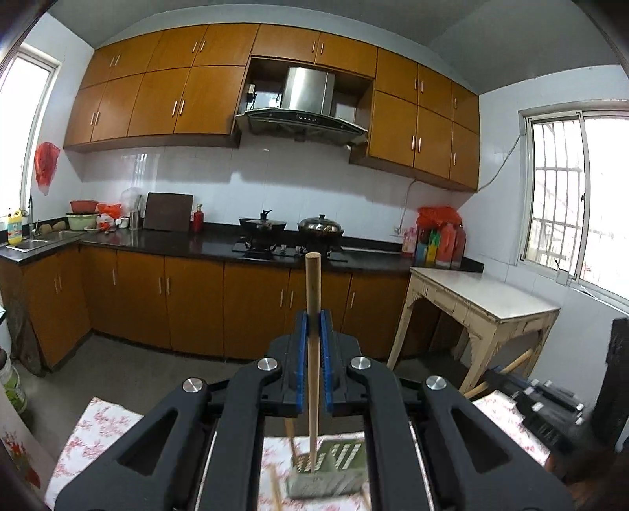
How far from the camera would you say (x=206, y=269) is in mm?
1310

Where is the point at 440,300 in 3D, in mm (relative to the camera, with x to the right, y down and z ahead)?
(687, 241, 1172)

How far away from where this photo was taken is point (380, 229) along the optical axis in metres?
2.067

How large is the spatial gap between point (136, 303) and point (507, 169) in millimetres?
2922

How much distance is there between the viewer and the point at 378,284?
1.536 m

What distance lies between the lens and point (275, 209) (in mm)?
1872

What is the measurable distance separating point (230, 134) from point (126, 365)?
1674mm

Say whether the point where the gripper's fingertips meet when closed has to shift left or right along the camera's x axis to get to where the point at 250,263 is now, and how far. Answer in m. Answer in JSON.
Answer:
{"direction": "left", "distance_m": 0.360}

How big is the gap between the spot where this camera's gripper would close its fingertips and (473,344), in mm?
1105

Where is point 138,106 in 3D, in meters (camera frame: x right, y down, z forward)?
(-1.256, -1.067, 1.138)

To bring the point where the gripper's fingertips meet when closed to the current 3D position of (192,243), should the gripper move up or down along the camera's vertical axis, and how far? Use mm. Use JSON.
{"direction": "up", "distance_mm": 113}

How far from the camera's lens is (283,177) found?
6.003ft

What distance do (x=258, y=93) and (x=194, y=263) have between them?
4.686 feet

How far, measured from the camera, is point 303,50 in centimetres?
127.4

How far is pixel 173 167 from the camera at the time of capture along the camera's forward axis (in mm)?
1643

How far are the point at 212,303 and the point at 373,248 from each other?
1.390 metres

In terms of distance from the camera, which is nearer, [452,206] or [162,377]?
[162,377]

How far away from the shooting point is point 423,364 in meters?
1.729

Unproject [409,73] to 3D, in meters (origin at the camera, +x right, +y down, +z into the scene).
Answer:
(0.766, -1.459, 1.429)

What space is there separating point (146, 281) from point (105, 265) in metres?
0.355

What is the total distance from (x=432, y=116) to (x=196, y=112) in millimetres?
1754

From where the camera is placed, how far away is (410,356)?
6.023 ft

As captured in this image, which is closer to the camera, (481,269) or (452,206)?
(481,269)

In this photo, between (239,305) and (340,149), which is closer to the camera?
(239,305)

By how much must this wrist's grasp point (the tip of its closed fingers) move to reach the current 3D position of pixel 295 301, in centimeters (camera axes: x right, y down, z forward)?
(-11.4, 24.5, 132.7)
